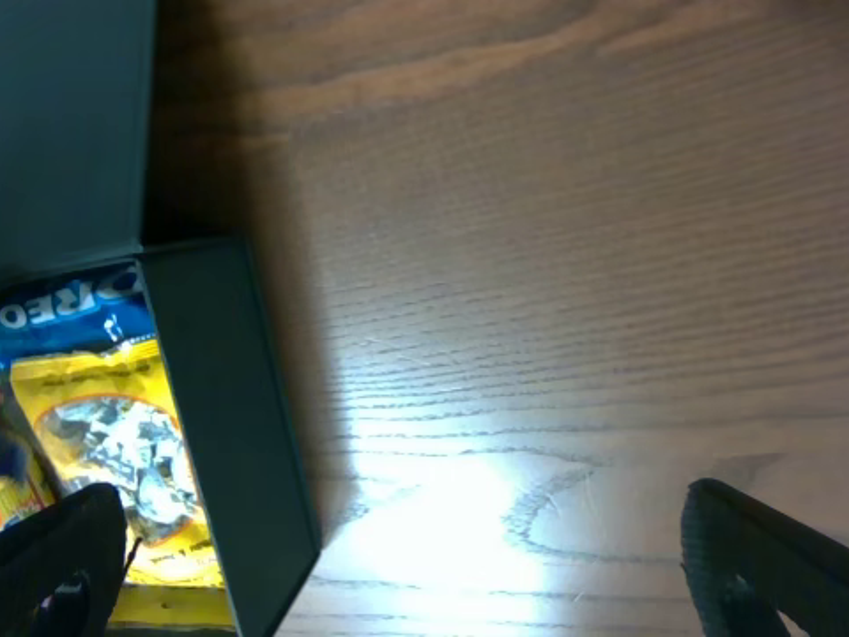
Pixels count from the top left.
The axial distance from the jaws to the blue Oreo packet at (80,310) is 6.8 in.
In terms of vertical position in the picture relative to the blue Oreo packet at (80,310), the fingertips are further down.
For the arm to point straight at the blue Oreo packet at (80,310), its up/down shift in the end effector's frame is 1.5 in down.
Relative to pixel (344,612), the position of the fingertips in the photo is higher.
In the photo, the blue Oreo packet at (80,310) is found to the left of the gripper.
